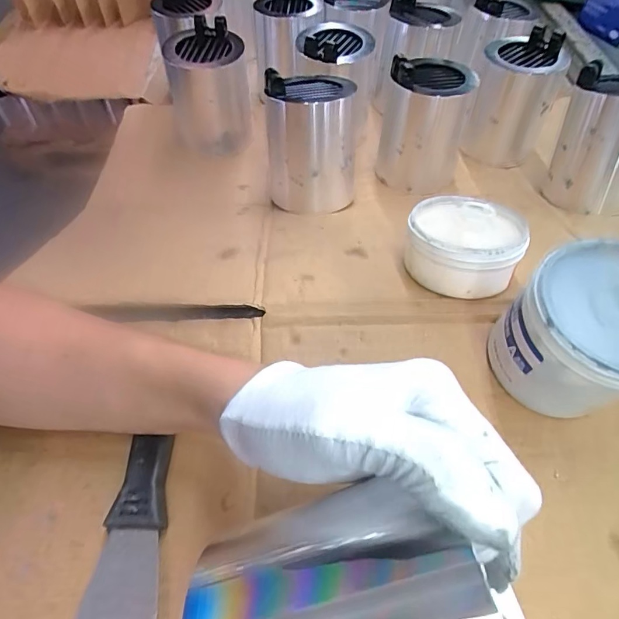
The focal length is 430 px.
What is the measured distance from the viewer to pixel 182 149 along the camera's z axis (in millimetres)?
544

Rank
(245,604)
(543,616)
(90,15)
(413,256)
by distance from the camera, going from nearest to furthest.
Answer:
1. (245,604)
2. (543,616)
3. (413,256)
4. (90,15)

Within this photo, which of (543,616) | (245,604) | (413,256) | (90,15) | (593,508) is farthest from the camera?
(90,15)

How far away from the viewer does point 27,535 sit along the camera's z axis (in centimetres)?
23.9

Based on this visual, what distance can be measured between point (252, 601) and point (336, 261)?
0.804 ft

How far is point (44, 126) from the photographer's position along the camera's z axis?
1.566 metres

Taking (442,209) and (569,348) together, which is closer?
(569,348)

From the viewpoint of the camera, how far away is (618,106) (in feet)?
1.263

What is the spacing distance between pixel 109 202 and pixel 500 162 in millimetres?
465

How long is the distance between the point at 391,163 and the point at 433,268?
236 mm

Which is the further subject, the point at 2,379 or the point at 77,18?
the point at 77,18

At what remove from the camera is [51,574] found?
22.8 centimetres

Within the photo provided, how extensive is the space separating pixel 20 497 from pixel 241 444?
0.163m

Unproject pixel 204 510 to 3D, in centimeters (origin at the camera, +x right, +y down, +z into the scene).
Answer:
(-6.0, 11.4, 24.6)

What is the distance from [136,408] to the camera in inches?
8.57

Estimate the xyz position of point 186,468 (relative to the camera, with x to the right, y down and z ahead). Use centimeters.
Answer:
(-7.3, 9.4, 25.5)

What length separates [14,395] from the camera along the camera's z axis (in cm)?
23.4

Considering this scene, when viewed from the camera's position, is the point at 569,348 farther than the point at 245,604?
Yes

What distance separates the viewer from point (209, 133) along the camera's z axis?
51.0cm

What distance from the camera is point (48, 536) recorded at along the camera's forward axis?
0.782ft

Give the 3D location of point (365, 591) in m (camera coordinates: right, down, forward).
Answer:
(0.020, 0.099, 0.151)

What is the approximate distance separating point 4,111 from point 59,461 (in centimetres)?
180.1

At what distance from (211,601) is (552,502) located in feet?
0.634
